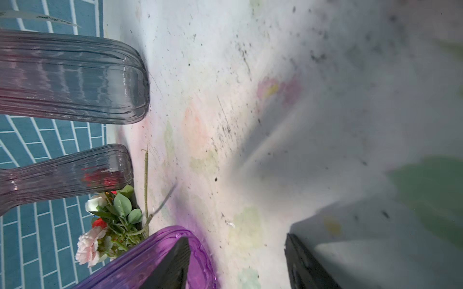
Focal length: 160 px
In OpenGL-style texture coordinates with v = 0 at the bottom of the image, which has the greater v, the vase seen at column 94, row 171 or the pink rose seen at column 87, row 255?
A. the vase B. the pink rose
A. the vase

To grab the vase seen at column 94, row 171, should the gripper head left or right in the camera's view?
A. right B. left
B. left

